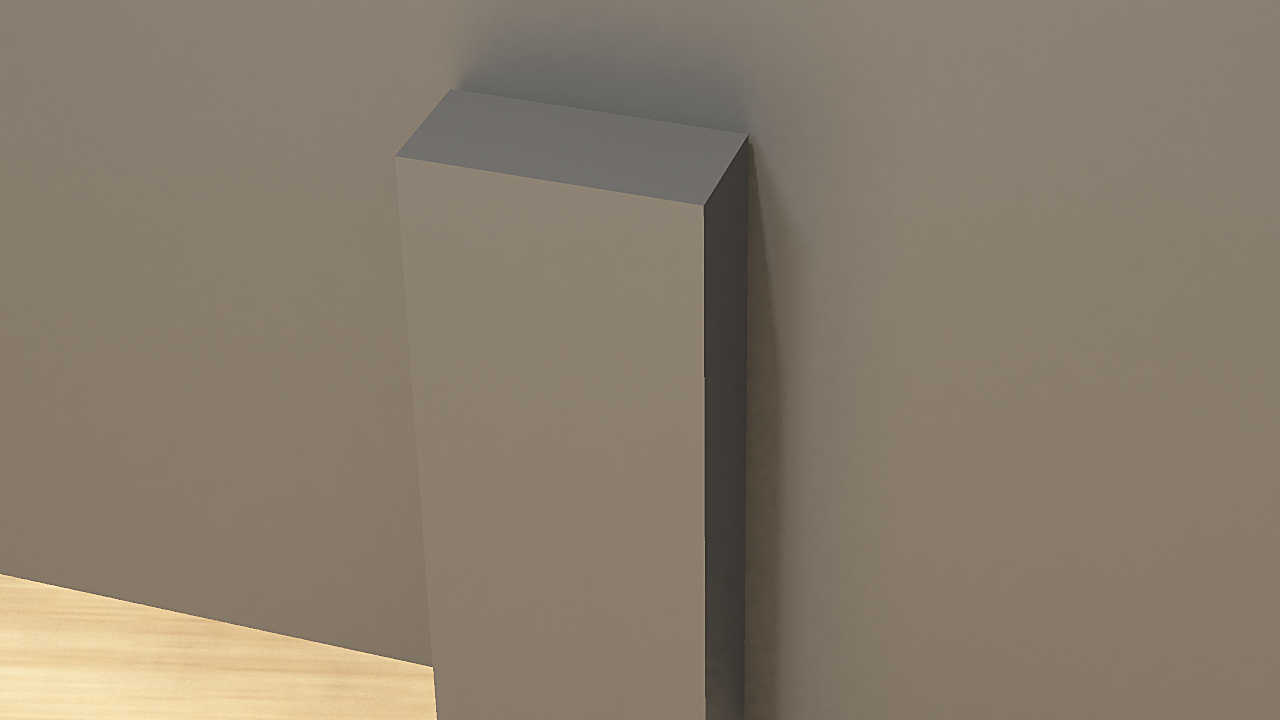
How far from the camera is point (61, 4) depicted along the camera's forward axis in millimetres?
509

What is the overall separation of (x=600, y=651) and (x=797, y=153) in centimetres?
10.5

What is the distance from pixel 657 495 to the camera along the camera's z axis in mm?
491

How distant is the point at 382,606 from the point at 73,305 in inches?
3.43

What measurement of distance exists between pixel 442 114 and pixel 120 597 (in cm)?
16.2

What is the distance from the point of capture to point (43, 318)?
1.815 ft

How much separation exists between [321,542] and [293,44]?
11.4cm

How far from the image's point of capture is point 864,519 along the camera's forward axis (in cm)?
51.2

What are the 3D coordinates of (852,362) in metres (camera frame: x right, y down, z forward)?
(0.038, 0.000, 0.494)

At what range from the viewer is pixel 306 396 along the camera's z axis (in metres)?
0.541

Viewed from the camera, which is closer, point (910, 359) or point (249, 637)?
point (910, 359)

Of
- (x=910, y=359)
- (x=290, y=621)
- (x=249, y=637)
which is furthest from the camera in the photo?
(x=249, y=637)

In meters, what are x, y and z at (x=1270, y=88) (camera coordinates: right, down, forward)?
(0.100, -0.043, 0.439)

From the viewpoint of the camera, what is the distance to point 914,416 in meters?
0.496

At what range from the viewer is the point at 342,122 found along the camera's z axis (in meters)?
0.503

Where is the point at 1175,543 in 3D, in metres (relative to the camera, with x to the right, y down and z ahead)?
(0.095, 0.033, 0.492)

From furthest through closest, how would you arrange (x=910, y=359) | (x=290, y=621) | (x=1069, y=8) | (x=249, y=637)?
(x=249, y=637) → (x=290, y=621) → (x=910, y=359) → (x=1069, y=8)

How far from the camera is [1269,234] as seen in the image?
0.453 m

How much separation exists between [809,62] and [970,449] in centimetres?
7.9

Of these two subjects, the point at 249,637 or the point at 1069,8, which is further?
the point at 249,637

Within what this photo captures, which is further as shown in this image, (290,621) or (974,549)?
(290,621)

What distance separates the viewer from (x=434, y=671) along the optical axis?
53.3cm

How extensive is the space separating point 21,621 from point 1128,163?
0.454 m
